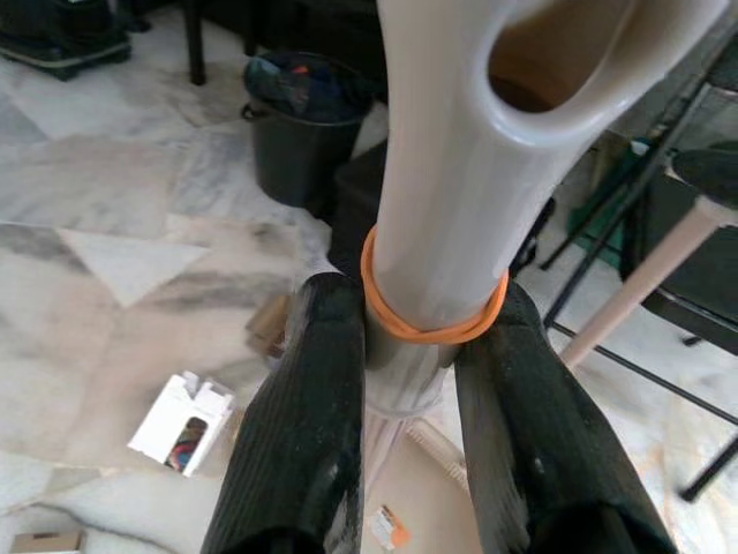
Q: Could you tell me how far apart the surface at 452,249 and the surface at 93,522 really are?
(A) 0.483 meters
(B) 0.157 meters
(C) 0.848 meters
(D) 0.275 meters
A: (C)
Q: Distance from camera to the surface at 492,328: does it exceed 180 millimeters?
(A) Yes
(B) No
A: (B)
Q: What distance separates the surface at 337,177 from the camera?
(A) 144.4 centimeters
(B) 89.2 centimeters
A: (B)
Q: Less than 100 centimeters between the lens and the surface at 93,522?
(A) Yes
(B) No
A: (A)
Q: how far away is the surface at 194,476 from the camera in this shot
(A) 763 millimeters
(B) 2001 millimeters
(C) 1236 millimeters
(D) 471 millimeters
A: (A)
